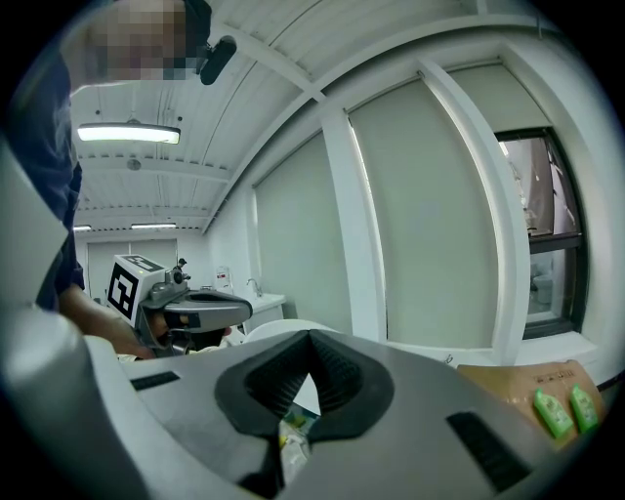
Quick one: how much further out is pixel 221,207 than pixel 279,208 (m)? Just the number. 1.23
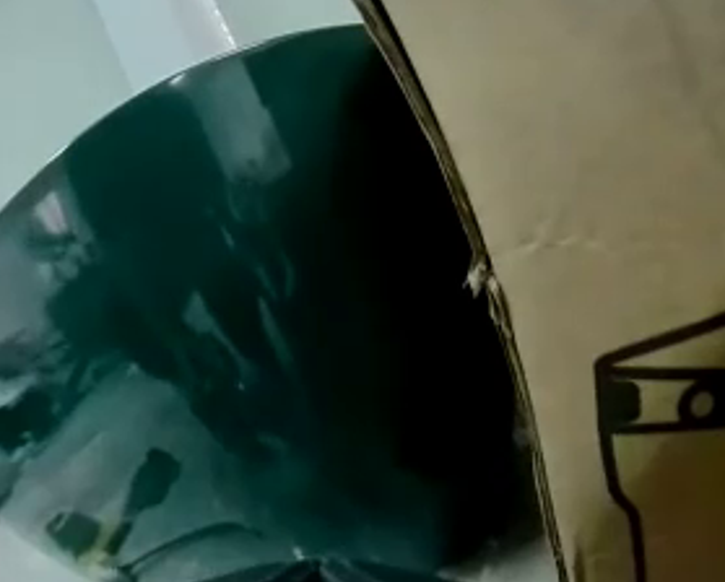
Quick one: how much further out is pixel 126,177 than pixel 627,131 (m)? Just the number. 0.10
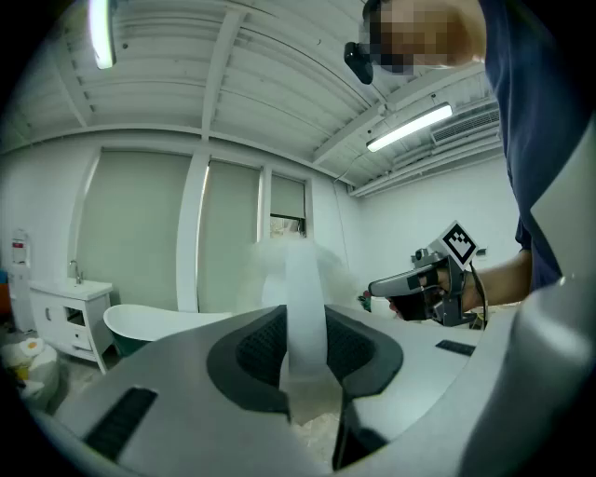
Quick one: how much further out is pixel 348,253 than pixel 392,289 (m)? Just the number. 2.40
